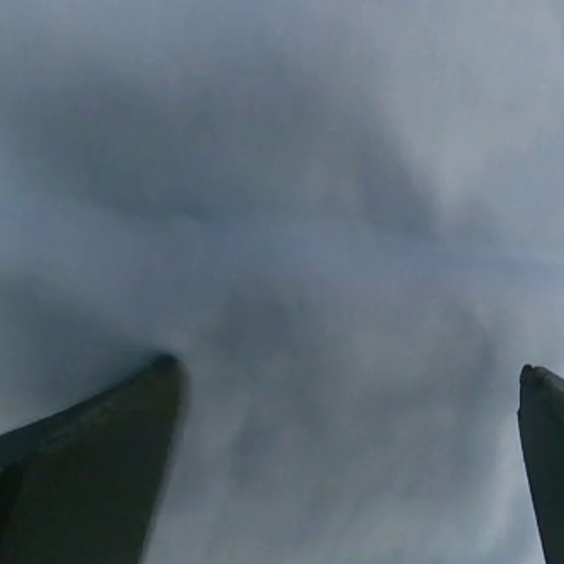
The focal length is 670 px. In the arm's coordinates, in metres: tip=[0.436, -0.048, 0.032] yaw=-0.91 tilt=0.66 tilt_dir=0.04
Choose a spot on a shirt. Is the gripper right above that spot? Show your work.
Shirt: pixel (374, 141)
Spot straight below the gripper: (317, 345)
Error right in the picture ≈ 0.014 m
Error up in the picture ≈ 0.049 m
Picture right, in the arm's axes = (cos(yaw), sin(yaw)) = (cos(-0.91), sin(-0.91)) = (0.614, -0.790)
Picture up, in the arm's axes = (-sin(yaw), cos(yaw)) = (0.790, 0.614)
Move = error right * picture right + error up * picture up = 0.014 * (0.614, -0.790) + 0.049 * (0.790, 0.614) = (0.047, 0.019) m
New position = tip + move = (0.436, -0.048) + (0.047, 0.019) = (0.483, -0.029) m
Length of the move = sqrt(0.047^2 + 0.019^2) = 0.051 m
Lined up (within 0.02 m)? 0.051 >= 0.02, so no
